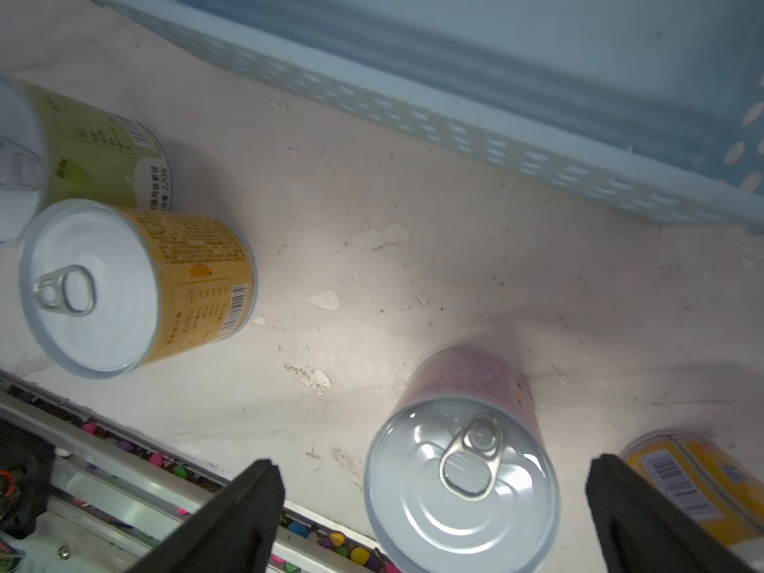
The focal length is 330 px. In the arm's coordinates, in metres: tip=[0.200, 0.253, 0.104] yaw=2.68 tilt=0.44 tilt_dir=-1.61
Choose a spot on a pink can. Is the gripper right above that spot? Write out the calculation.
Pink can: pixel (461, 482)
Going straight down, the gripper lands at: (448, 425)
Offset right in the picture ≈ 0.005 m
Offset up in the picture ≈ -0.022 m
Picture right, in the arm's axes = (cos(yaw), sin(yaw)) = (cos(2.68), sin(2.68)) = (-0.895, 0.445)
Picture up, in the arm's axes = (-sin(yaw), cos(yaw)) = (-0.445, -0.895)
Move = offset right × picture right + offset up × picture up = 0.005 × (-0.895, 0.445) + (-0.022) × (-0.445, -0.895) = (0.005, 0.022) m
New position = tip + move = (0.200, 0.253) + (0.005, 0.022) = (0.205, 0.275) m
Length of the move = √(0.005² + 0.022²) = 0.023 m
Lined up (within 0.02 m)? 0.023 ≥ 0.02, so no
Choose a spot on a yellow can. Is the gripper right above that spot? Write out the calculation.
Yellow can: pixel (138, 284)
Going straight down, the gripper lands at: (448, 425)
Offset right in the picture ≈ -0.134 m
Offset up in the picture ≈ 0.047 m
Picture right, in the arm's axes = (cos(yaw), sin(yaw)) = (cos(2.68), sin(2.68)) = (-0.895, 0.445)
Picture up, in the arm's axes = (-sin(yaw), cos(yaw)) = (-0.445, -0.895)
Move = offset right × picture right + offset up × picture up = -0.134 × (-0.895, 0.445) + 0.047 × (-0.445, -0.895) = (0.099, -0.102) m
New position = tip + move = (0.200, 0.253) + (0.099, -0.102) = (0.299, 0.151) m
Length of the move = √(0.099² + (-0.102)²) = 0.142 m
Lined up (within 0.02 m)? 0.142 ≥ 0.02, so no
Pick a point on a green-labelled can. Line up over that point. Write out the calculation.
Green-labelled can: pixel (50, 150)
Going straight down, the gripper lands at: (448, 425)
Offset right in the picture ≈ -0.175 m
Offset up in the picture ≈ 0.101 m
Picture right, in the arm's axes = (cos(yaw), sin(yaw)) = (cos(2.68), sin(2.68)) = (-0.895, 0.445)
Picture up, in the arm's axes = (-sin(yaw), cos(yaw)) = (-0.445, -0.895)
Move = offset right × picture right + offset up × picture up = -0.175 × (-0.895, 0.445) + 0.101 × (-0.445, -0.895) = (0.112, -0.168) m
New position = tip + move = (0.200, 0.253) + (0.112, -0.168) = (0.312, 0.085) m
Length of the move = √(0.112² + (-0.168)²) = 0.202 m
Lined up already (within 0.02 m)? 0.202 ≥ 0.02, so no
